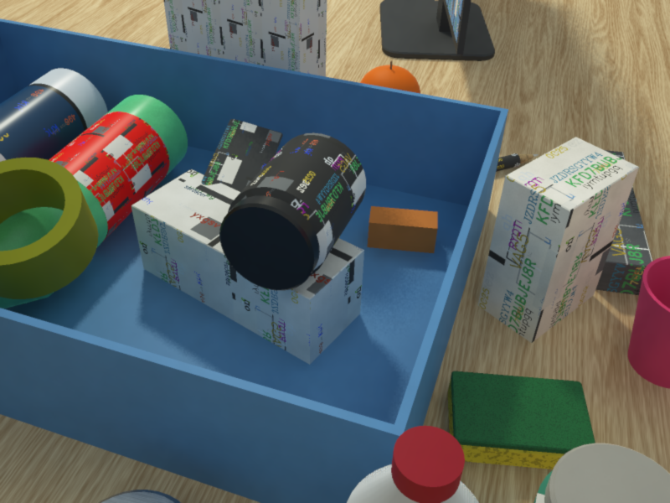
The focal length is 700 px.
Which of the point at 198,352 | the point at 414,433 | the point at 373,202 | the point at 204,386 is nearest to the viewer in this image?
the point at 414,433

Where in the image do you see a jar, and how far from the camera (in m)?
(293, 212), 0.489 m

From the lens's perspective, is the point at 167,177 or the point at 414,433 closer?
the point at 414,433

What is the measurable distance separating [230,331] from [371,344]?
0.399ft

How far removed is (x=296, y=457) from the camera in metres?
0.43

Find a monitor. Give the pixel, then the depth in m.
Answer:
(431, 30), 1.101 m

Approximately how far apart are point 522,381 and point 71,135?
52.8 centimetres

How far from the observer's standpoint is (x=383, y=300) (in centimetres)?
63.8

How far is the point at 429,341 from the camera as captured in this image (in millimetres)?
442

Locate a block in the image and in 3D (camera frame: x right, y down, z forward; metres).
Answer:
(402,229), at (0.065, -0.021, 0.677)

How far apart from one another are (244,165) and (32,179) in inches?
7.42

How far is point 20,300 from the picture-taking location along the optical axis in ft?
1.93

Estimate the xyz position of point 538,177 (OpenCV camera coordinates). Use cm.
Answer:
(15.9, -5.8, 54.8)

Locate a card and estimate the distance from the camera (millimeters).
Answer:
(241, 154), 666 millimeters

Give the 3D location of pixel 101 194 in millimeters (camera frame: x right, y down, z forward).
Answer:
(-214, -53, 642)

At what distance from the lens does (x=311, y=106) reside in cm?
74.3

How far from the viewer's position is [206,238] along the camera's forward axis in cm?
58.2

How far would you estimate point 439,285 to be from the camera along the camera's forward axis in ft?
2.15

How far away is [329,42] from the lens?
1.08 m

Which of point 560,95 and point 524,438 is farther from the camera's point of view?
point 560,95

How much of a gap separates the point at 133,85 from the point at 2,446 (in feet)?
1.45
